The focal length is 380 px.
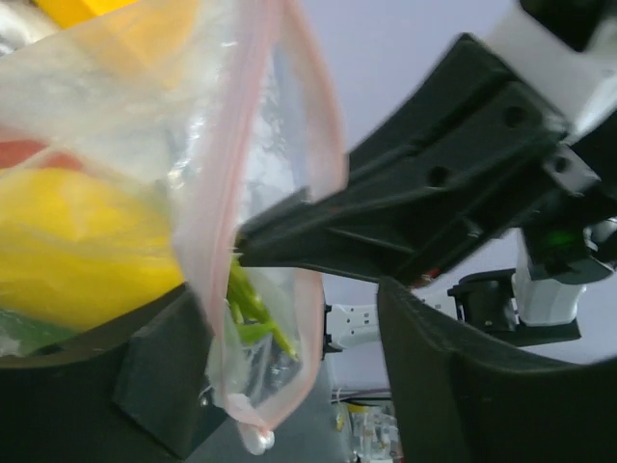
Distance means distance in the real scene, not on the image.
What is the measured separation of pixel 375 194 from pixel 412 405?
0.077 metres

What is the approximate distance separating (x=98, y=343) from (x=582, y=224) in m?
0.269

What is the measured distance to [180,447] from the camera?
0.106 m

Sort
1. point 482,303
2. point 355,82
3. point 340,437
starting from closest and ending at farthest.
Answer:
1. point 482,303
2. point 355,82
3. point 340,437

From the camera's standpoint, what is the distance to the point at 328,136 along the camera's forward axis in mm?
139

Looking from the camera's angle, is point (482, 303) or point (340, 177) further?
point (482, 303)

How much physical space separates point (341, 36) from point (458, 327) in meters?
0.919

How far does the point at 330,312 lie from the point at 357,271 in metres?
0.433

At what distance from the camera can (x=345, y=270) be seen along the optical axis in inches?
6.79

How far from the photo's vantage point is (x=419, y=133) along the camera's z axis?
0.485 ft

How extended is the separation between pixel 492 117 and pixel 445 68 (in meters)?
0.028

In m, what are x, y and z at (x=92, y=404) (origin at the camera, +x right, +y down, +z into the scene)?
(-0.037, 0.029, 0.064)

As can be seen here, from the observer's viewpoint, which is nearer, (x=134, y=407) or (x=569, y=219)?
(x=134, y=407)

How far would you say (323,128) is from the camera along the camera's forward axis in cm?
13.8

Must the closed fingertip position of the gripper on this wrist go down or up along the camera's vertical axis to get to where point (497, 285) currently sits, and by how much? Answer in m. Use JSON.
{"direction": "down", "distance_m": 0.044}

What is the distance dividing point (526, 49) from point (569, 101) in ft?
0.089

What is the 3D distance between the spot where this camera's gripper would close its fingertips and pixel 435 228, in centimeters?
6.5

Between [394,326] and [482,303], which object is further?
[482,303]

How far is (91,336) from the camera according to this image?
82 millimetres

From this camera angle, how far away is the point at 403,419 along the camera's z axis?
10.2cm

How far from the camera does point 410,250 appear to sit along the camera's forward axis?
0.168m

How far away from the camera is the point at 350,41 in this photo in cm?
86.5

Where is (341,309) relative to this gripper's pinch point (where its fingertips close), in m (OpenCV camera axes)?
(0.055, 0.096, 0.444)

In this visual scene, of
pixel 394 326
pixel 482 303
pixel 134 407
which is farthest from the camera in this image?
pixel 482 303

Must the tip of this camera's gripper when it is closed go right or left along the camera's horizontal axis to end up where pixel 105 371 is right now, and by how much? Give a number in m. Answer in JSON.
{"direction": "left", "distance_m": 0.031}

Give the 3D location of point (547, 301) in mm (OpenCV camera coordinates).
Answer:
(236, 65, 373)

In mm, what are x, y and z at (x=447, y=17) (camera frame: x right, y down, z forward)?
(288, -460, 788)
